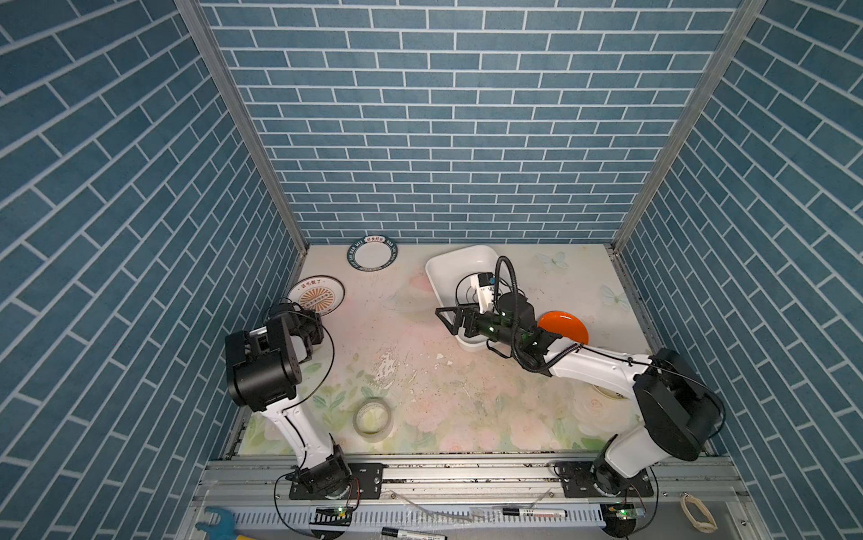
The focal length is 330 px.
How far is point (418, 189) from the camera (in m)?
1.10
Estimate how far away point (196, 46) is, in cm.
76.3
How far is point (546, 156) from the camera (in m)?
1.01
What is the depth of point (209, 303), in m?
0.79
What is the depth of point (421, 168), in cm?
103.8
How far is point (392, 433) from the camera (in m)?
0.82
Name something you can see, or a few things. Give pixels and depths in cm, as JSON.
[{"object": "front aluminium base rail", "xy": [481, 497], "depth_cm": 74.1}]
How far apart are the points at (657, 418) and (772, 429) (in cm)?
44.6
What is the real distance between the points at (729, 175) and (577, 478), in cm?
78.8
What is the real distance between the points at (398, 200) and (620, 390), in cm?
88.2
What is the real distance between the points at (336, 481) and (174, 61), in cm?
94.6
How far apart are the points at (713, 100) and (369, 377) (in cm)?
115.6
